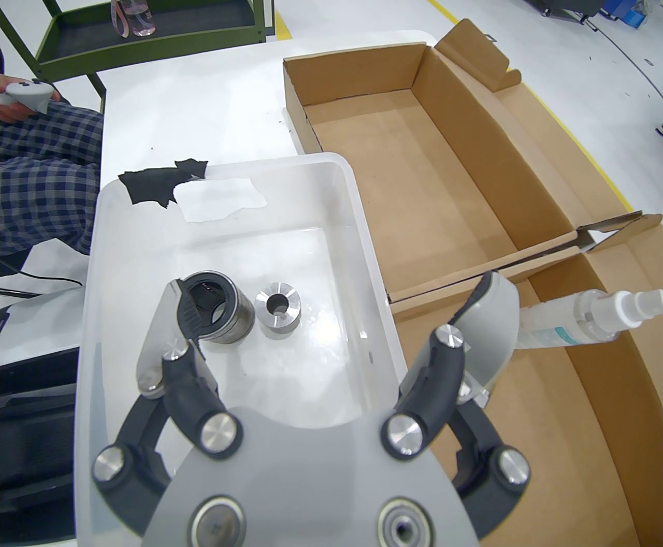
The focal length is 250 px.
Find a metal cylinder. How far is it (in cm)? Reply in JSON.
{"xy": [226, 312], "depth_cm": 18.4}
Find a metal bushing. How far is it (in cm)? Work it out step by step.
Position in the image: (277, 304)
Opposite edges: (277, 282), (277, 333)
Size in the image = 333 - 282 = 51 px
Actual size ≈ 4.2 cm
Depth = focal length * actual size / size in the image = 250 * 4.2 / 51 = 20.6 cm
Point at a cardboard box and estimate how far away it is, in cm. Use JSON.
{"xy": [470, 181], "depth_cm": 32.1}
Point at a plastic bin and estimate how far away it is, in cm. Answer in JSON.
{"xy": [342, 363], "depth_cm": 23.8}
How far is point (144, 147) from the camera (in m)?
0.33
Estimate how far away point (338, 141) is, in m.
0.34
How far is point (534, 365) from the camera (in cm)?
23.9
